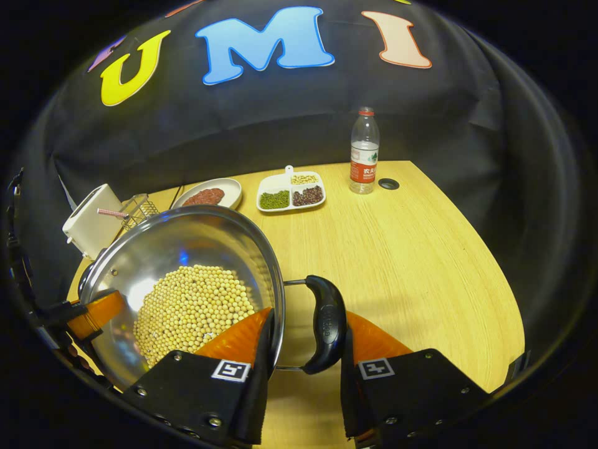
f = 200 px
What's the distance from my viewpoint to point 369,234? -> 13.5 inches
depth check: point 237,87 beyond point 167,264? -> yes
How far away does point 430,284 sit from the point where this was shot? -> 9.5 inches
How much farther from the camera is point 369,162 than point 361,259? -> 3.0 inches
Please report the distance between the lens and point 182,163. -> 21.4 inches
